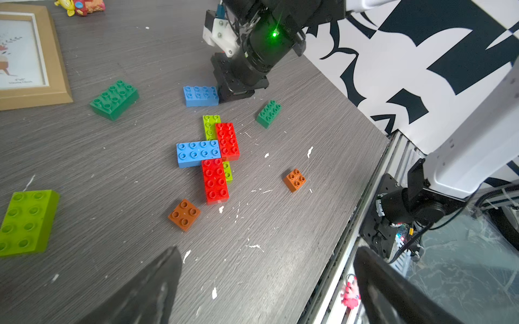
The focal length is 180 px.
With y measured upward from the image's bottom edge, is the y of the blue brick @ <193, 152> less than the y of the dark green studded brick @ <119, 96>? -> Yes
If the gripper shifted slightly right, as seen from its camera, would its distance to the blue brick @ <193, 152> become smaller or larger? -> Larger
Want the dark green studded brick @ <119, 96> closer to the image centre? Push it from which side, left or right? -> Left
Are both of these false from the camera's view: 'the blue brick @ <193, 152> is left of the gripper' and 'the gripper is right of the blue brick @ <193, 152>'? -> No
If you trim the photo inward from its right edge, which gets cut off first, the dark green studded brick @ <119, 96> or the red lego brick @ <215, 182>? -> The red lego brick
